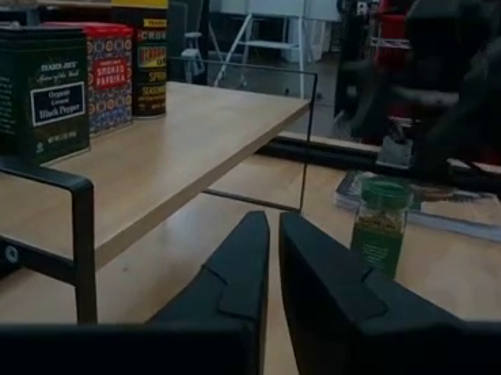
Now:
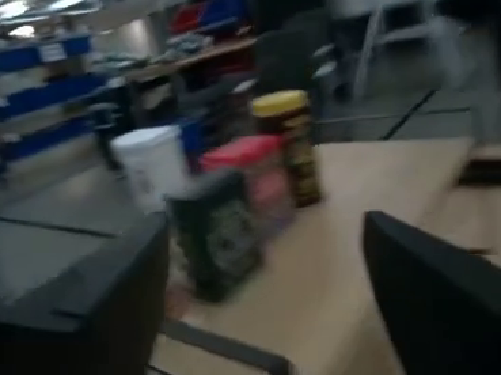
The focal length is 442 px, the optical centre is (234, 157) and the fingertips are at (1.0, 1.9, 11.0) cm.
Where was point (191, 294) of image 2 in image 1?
out of view
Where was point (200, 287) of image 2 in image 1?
[1, 138]
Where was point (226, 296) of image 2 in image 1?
[32, 159]
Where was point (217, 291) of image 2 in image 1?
[21, 148]
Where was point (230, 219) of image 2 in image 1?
[60, 77]
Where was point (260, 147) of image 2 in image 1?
[110, 28]
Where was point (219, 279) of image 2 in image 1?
[26, 137]
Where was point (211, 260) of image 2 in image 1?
[24, 113]
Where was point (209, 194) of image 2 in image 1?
[43, 39]
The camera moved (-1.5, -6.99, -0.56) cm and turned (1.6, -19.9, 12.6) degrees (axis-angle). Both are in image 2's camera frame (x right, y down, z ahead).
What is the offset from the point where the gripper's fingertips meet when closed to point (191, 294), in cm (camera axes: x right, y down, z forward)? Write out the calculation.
In image 1: out of view, so can't triangulate
Estimated depth ≈ 31.1 cm
Right of the camera = (x - centre x) * depth / focal length = (191 - 234) * 31.1 / 442 = -3.0 cm
Down from the camera = (y - centre y) * depth / focal length = (294 - 157) * 31.1 / 442 = 9.6 cm
Offset = (right, down, depth) - fingertips = (-3.0, 9.6, 31.1) - (1.0, 1.9, 11.0) = (-4.0, 7.7, 20.1) cm
Is that point where the fingertips would close? no
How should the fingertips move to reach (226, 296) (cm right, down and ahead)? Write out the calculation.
In image 1: (32, 159)
Lens distortion: small
With the camera's turn undone = (32, 159) rotated by (-1.6, 19.9, -12.6) degrees = (203, 195)
Shift in y = 195 - 296 = -101 px
Pixels from centre = 195 - 157 = 38 px
Depth = (focal length * move down - pixels from centre * move ahead) / shift = (442 * (-6.99) - 38 * (-0.56)) / (-101) = (-3089.58 - (-21.28)) / (-101) = -3068.3 / (-101) = 30.4 cm
Right of the camera = (x - centre x) * depth / focal length = (226 - 234) * 30.4 / 442 = -0.6 cm
Down from the camera = (y - centre y) * depth / focal length = (296 - 157) * 30.4 / 442 = 9.6 cm
Offset = (right, down, depth) - fingertips = (-0.6, 9.6, 30.4) - (1.0, 1.9, 11.0) = (-1.6, 7.7, 19.4) cm
Is that point where the fingertips would close? no
